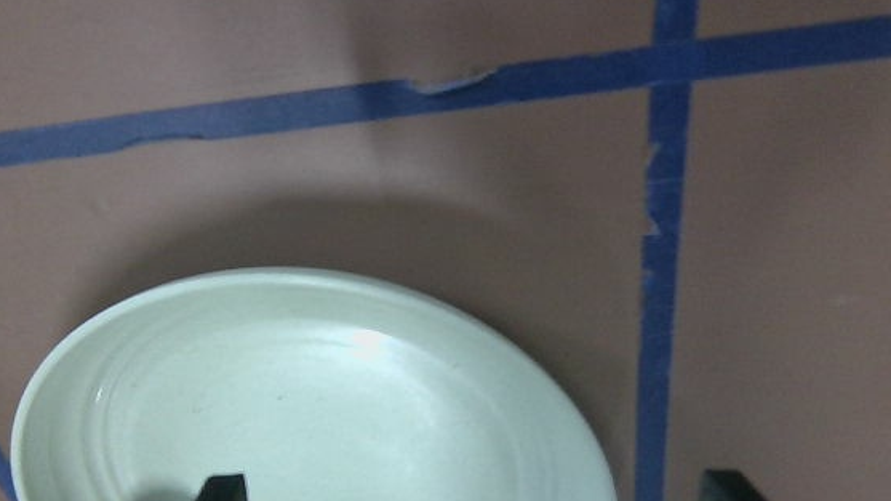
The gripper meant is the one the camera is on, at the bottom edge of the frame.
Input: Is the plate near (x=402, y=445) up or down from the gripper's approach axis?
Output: Down.
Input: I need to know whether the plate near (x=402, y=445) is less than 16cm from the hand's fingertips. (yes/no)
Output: Yes.
